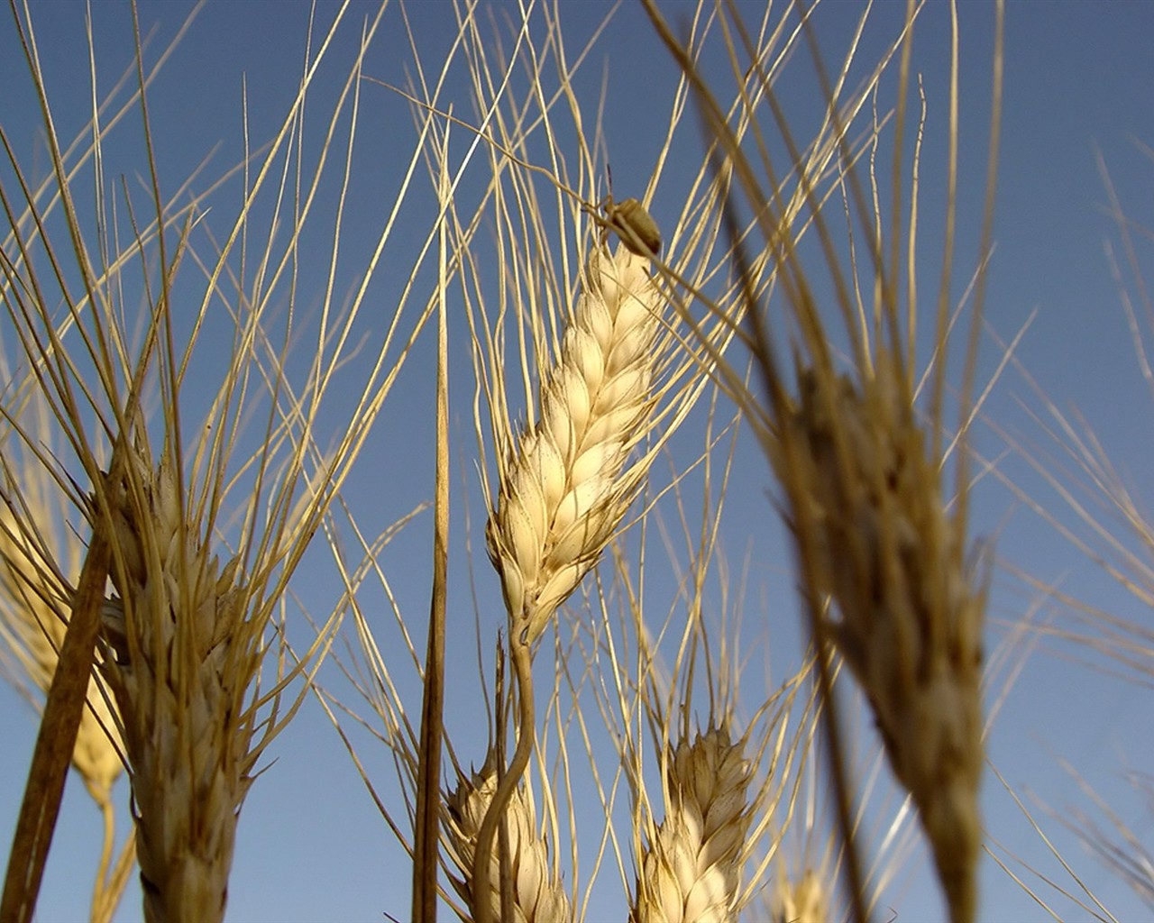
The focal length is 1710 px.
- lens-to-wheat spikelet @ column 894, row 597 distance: 20.0cm
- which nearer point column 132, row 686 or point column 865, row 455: point column 865, row 455
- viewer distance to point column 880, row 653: 20.1cm
